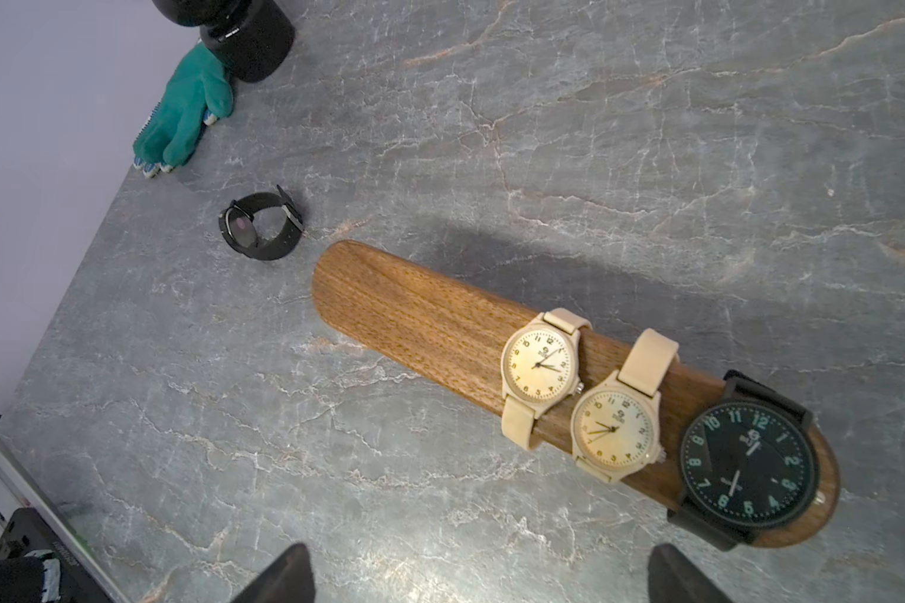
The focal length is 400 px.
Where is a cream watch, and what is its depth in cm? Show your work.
Pixel: (613, 426)
Endpoints: (580, 399), (658, 409)
Size in the image = √((658 - 580)² + (409 - 399)²) = 79 px
Actual size ≈ 2.7 cm
Depth = focal length × actual size / size in the image = 400 × 2.7 / 79 = 13.7 cm
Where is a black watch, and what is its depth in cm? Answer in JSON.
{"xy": [747, 455], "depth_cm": 13.1}
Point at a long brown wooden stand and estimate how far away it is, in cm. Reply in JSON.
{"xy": [428, 320], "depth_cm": 19.6}
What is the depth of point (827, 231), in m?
0.218
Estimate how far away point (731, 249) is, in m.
0.233
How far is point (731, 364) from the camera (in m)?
0.218
